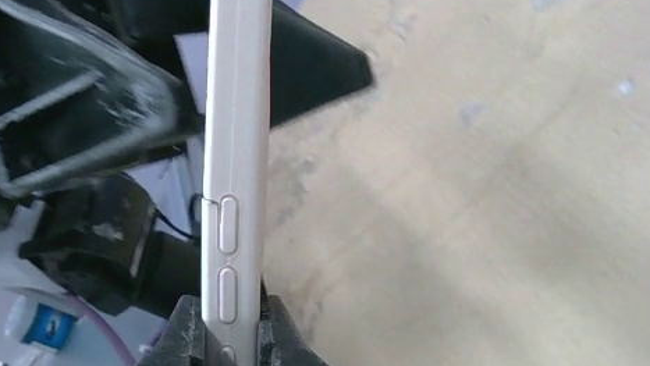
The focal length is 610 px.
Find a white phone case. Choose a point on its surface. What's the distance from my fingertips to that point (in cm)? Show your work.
Where the fingertips would meet: pixel (233, 306), depth: about 15.0 cm
White phone case: pixel (234, 148), depth: about 11.7 cm
Ahead = object depth - fingertip depth = 11.7 - 15.0 = -3.3 cm
Right of the fingertips: about 0.1 cm
Down from the fingertips: about -3.4 cm
Total distance = sqrt(ahead^2 + right^2 + down^2) = sqrt((-3.3)^2 + 0.1^2 + (-3.4)^2) = 4.7 cm
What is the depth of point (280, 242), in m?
0.45
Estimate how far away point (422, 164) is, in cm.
34.7
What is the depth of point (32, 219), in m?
0.42
